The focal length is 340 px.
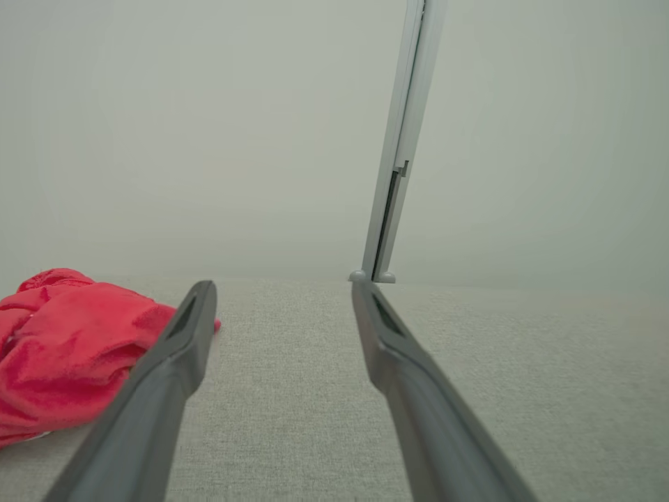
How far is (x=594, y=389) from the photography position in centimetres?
32.3

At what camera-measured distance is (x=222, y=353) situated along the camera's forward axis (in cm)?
29.6

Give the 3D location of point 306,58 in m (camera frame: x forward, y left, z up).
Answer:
(0.639, 0.053, 0.354)

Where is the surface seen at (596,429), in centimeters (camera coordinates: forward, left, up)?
(27.6, -20.2, -13.8)

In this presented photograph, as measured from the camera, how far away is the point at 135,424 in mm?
55

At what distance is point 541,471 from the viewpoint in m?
0.236

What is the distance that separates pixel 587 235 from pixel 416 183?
45.0 cm

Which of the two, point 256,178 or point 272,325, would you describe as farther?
point 256,178

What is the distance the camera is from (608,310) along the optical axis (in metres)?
0.507

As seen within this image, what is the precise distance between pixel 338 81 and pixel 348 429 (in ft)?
2.021

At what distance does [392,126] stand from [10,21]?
721 millimetres

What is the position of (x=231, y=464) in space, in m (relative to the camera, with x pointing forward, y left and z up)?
(0.204, 0.065, -0.135)

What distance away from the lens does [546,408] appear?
29.0 cm

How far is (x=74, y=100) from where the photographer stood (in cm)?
59.0

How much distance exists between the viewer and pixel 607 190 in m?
0.835

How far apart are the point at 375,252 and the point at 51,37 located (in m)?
0.759

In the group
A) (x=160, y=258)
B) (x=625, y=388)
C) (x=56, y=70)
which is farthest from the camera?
(x=160, y=258)

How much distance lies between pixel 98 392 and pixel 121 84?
0.612 meters

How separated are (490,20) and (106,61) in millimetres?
704

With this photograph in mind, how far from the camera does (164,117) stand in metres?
0.632

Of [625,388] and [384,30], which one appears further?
[384,30]

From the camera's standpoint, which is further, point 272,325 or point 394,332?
point 272,325

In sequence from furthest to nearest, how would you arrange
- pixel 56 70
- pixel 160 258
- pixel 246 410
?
1. pixel 160 258
2. pixel 56 70
3. pixel 246 410
